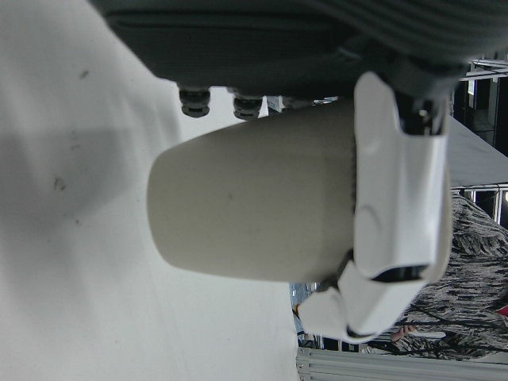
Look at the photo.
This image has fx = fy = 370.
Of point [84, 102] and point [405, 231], point [84, 102] is lower.
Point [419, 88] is 0.159 m above the work surface.
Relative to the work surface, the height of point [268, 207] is 0.121 m.
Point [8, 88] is 0.000 m above the work surface.
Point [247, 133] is 0.112 m above the work surface.
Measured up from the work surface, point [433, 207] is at 0.161 m.
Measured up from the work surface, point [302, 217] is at 0.131 m.
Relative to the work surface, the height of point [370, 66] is 0.150 m.
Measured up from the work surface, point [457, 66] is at 0.165 m.
